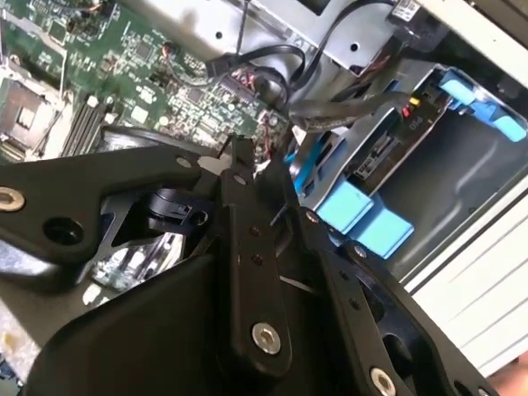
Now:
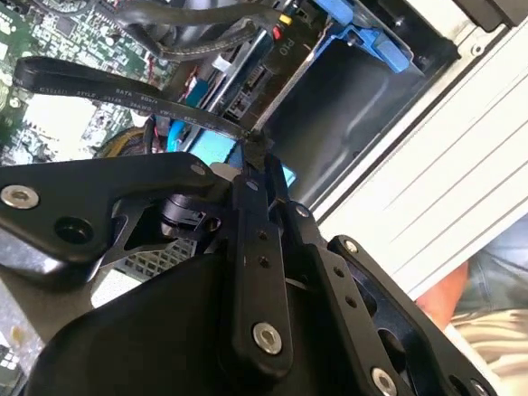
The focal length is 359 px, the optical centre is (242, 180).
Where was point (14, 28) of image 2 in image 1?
[155, 98]
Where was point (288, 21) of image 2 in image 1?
[417, 102]
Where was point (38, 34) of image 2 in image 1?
[172, 102]
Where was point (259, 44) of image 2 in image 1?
[385, 118]
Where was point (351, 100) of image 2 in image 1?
[458, 159]
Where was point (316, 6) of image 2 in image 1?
[439, 89]
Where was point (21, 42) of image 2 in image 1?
[158, 108]
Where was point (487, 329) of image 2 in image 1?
out of view
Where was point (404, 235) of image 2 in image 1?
[503, 286]
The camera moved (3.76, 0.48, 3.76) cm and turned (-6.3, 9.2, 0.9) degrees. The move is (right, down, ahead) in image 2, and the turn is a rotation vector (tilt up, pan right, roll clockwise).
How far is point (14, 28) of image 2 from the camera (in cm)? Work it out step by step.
Match in image 1: (155, 98)
Lens distortion: small
Corrected for the turn = (155, 98) rotated by (6.3, -9.2, -0.9) degrees = (85, 51)
Parallax in x = 85 - 14 = 71 px
Pixels from centre = 85 - 242 = -157 px
Depth = (focal length · move right - pixels from centre · move ahead) / parallax = (359 · 3.76 - (-157) · 3.76) / 71 = (1349.84 - (-590.32)) / 71 = 1940.16 / 71 = 27.3 cm
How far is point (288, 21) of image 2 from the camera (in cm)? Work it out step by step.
Match in image 1: (417, 102)
Lens distortion: small
Corrected for the turn = (417, 102) rotated by (6.3, -9.2, -0.9) degrees = (353, 63)
Parallax in x = 353 - 288 = 65 px
Pixels from centre = 353 - 242 = 111 px
Depth = (focal length · move right - pixels from centre · move ahead) / parallax = (359 · 3.76 - 111 · 3.76) / 65 = (1349.84 - 417.36) / 65 = 932.48 / 65 = 14.3 cm
